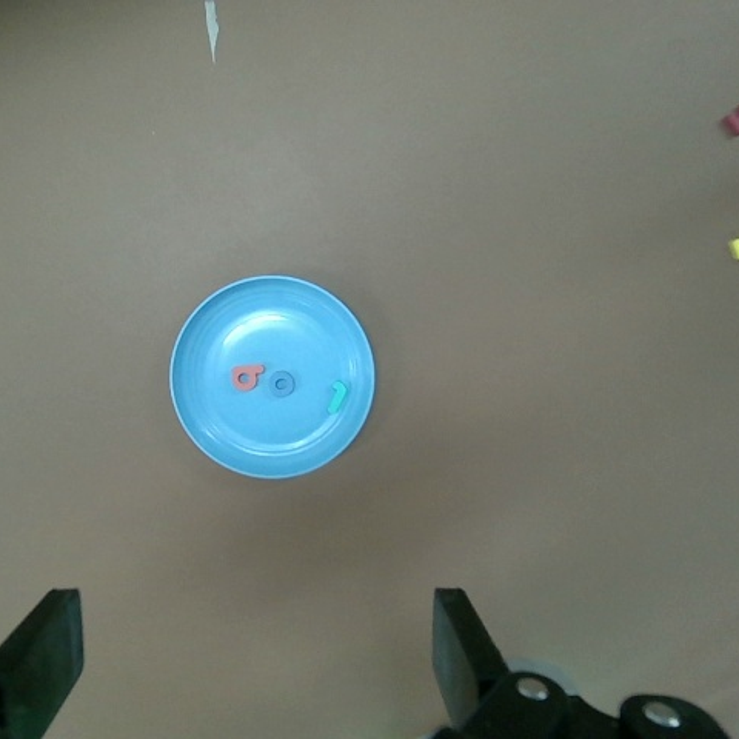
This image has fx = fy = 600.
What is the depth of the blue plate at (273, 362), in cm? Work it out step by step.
Actual span: about 19.7 cm
Edges: (200, 305), (344, 449)
Span in the image = sqrt((344 - 200)^2 + (449 - 305)^2) = 204 px
Depth = focal length * actual span / span in the image = 600 * 19.7 / 204 = 57.9 cm
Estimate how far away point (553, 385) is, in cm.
60.4
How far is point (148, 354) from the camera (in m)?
0.593
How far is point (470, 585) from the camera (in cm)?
62.9
